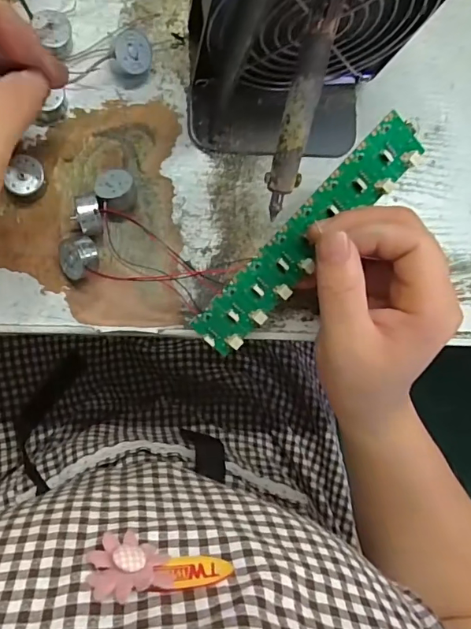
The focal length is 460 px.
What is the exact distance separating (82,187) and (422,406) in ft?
3.81

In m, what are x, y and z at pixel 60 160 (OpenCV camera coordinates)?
(-0.109, -0.095, 0.273)

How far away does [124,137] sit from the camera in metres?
0.28

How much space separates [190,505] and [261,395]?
0.25 m

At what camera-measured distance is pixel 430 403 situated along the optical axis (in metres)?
1.22

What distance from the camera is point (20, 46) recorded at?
194 mm

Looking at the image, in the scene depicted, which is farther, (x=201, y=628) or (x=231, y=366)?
(x=231, y=366)

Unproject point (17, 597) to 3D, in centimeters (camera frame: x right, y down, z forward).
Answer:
(-9.1, 11.8, 18.0)

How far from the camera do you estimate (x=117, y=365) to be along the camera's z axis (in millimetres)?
523

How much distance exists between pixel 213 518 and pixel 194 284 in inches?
5.32

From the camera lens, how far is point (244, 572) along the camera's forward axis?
0.683 feet

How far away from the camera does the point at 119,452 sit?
1.216ft

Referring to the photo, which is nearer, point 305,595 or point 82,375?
point 305,595

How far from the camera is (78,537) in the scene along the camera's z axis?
0.21 meters

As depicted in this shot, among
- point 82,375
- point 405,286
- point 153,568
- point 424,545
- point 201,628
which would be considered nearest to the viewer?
point 201,628

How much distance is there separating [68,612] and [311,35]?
0.24 meters

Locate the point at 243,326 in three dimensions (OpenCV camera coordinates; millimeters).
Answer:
(3, 7, 262)

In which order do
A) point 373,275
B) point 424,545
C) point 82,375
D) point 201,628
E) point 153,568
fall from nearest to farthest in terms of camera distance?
1. point 201,628
2. point 153,568
3. point 373,275
4. point 424,545
5. point 82,375

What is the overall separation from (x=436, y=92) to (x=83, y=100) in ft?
0.78

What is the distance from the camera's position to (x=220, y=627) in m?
0.18

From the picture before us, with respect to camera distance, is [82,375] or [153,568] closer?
[153,568]

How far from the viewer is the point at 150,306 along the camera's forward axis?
0.28 m

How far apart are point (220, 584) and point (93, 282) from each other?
17.5 centimetres
